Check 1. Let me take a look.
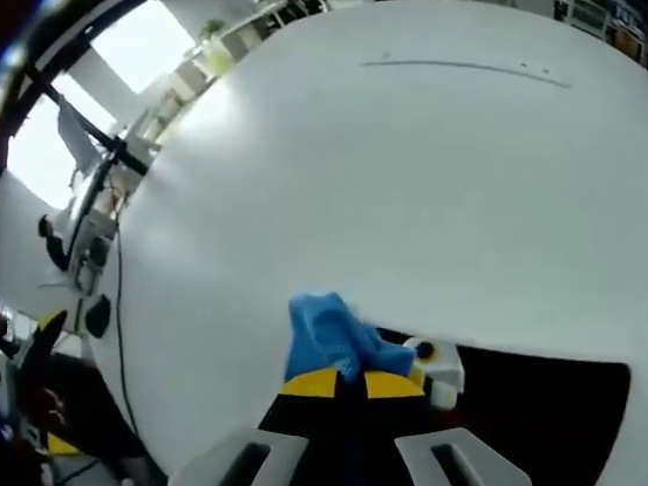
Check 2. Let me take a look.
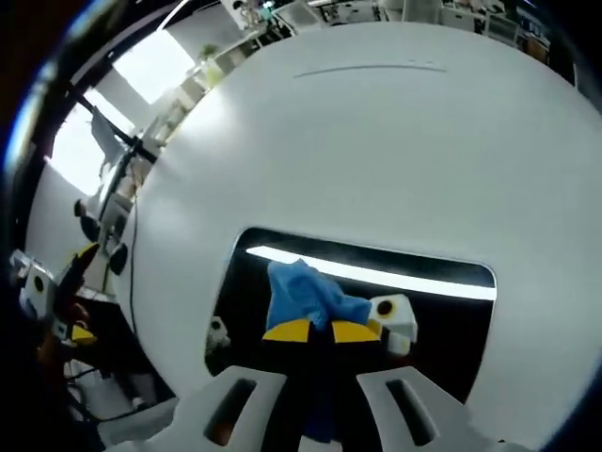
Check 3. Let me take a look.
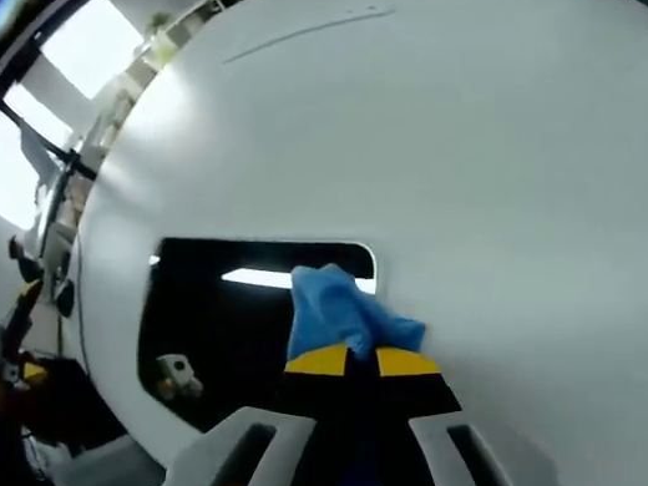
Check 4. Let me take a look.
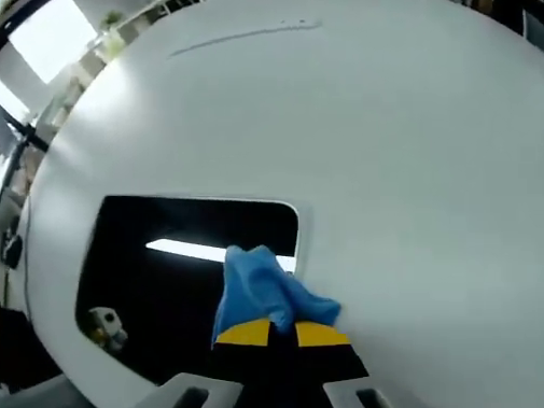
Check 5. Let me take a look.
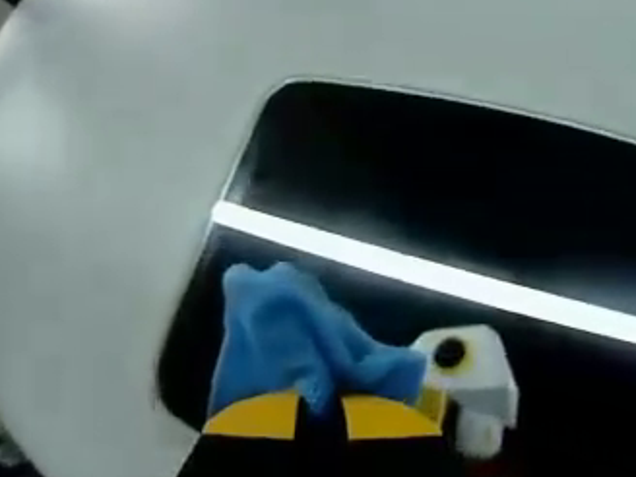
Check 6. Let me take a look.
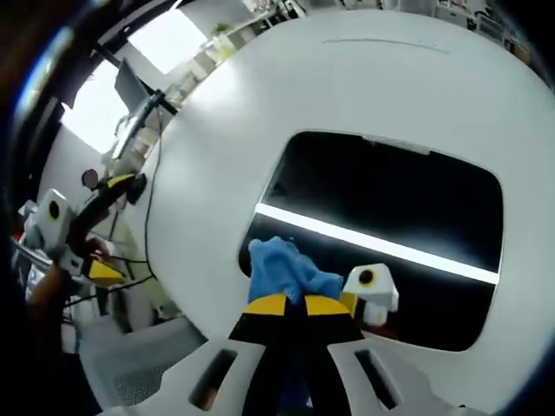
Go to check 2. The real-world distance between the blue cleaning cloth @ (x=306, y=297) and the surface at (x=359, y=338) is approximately 0.04 m.
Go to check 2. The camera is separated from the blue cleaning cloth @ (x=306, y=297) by 0.11 m.
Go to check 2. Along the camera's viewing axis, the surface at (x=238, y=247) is 0.19 m out.
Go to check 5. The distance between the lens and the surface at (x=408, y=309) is 0.14 m.
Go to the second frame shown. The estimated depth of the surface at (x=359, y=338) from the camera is 0.09 m.
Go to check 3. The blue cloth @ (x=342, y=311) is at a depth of 0.11 m.
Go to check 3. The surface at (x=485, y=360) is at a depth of 0.11 m.
